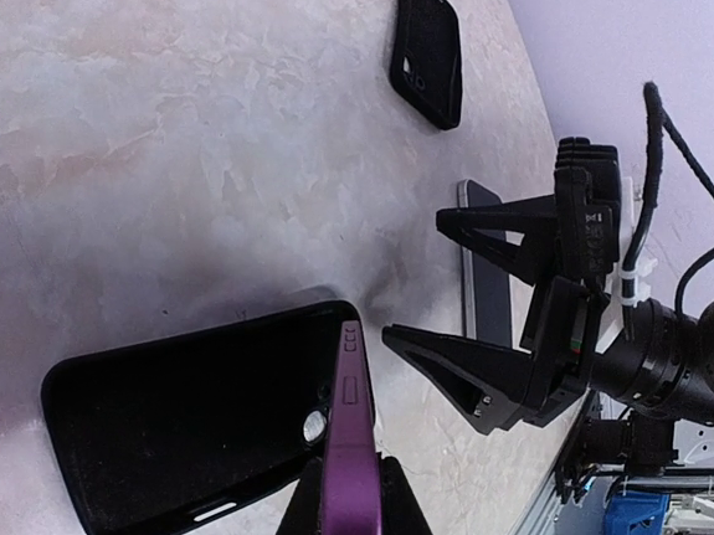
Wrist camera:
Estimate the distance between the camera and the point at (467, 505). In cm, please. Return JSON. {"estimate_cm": 30.1}
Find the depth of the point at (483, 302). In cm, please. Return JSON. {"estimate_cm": 32.3}
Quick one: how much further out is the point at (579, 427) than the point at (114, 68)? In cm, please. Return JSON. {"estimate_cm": 35.4}
